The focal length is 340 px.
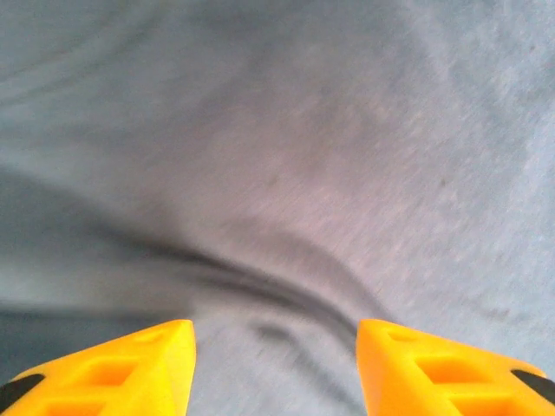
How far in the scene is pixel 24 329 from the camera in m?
0.11

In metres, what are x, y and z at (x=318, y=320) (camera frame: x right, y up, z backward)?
(0.019, -0.047, -0.142)

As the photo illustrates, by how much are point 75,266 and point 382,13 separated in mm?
128

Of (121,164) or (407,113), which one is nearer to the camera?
(121,164)

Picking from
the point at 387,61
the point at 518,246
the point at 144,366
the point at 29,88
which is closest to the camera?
the point at 144,366

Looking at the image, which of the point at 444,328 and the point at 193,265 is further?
the point at 444,328

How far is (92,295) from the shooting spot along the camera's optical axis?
0.367 feet

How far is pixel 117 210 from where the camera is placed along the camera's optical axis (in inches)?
4.16

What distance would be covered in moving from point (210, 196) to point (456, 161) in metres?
0.10

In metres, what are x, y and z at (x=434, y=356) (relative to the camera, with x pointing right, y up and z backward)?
(0.034, -0.031, -0.070)

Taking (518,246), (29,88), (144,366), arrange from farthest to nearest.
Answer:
(518,246)
(29,88)
(144,366)

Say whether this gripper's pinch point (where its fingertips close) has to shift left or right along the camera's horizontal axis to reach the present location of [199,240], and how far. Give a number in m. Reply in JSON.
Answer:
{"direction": "left", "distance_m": 0.026}

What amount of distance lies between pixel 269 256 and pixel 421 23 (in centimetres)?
9.6

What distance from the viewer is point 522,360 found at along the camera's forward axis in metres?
0.20

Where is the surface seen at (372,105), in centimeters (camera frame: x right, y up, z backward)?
(3.5, 3.6, -11.9)

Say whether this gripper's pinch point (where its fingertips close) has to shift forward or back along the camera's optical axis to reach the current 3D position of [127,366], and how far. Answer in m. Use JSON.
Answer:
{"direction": "back", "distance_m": 0.022}

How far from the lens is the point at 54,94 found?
3.60 inches

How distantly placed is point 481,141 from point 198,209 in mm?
116

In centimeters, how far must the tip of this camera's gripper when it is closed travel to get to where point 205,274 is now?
3.9

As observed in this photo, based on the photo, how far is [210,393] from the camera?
0.14 m

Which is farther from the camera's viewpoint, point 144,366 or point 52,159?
point 52,159

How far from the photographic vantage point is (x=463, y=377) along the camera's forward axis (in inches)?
2.70

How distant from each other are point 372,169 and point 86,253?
0.336ft

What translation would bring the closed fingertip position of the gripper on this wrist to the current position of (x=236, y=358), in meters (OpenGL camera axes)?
(-0.015, -0.025, -0.044)

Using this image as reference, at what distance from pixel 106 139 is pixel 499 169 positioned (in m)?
0.15

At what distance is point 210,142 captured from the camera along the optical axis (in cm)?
10.7

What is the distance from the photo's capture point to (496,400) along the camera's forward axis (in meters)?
0.06
